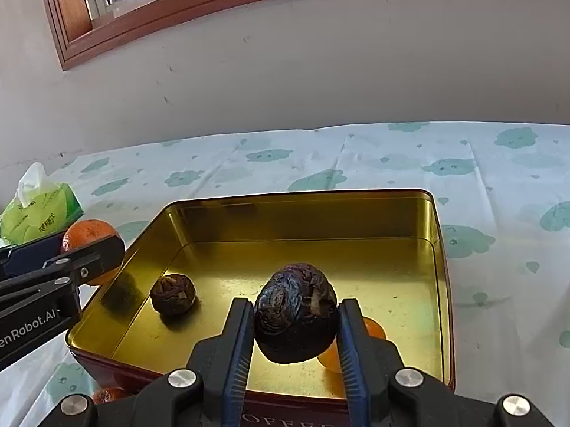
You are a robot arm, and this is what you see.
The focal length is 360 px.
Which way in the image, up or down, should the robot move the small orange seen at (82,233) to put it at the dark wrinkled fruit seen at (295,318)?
down
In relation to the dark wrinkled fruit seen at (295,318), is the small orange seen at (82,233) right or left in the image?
left
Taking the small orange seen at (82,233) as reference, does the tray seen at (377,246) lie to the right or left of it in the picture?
right
